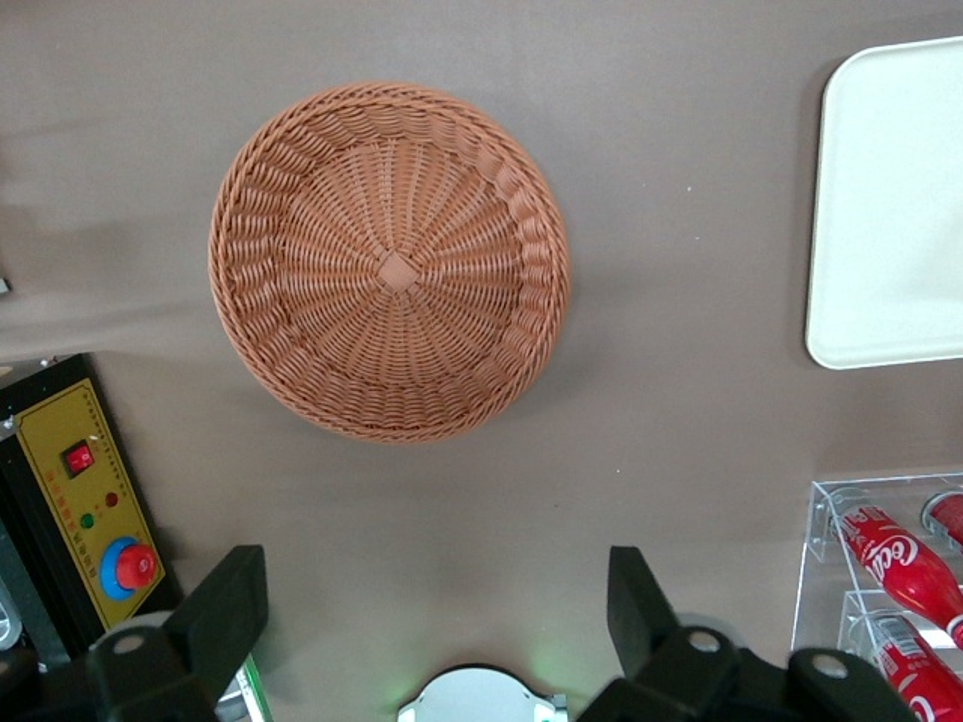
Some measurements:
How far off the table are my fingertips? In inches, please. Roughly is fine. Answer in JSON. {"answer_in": 15}
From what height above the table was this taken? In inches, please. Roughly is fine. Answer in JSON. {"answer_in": 20}
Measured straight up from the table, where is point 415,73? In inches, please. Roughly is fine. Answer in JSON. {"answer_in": 0}
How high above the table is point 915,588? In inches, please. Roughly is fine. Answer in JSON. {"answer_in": 5}
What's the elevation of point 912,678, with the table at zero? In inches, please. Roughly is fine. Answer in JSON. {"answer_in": 6}
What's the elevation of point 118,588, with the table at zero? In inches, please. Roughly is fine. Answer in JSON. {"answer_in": 3}
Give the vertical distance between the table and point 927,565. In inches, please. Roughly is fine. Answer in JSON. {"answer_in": 5}
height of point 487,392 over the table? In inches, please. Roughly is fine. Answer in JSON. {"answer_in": 2}
